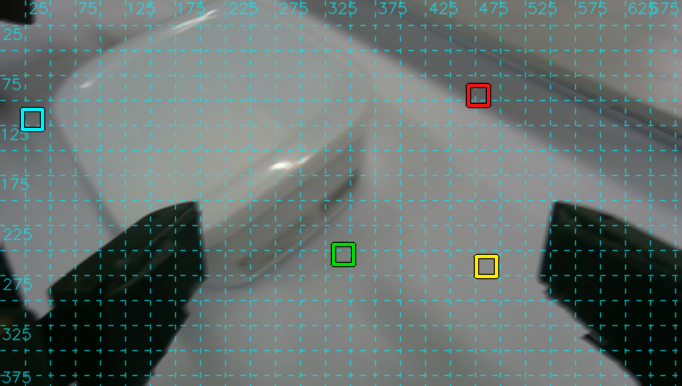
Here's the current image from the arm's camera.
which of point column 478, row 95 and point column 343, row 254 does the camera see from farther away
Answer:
Point column 478, row 95
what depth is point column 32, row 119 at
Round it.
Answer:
24 cm
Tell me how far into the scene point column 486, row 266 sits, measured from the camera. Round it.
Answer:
17 cm
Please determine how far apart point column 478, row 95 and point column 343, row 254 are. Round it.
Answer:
14 cm
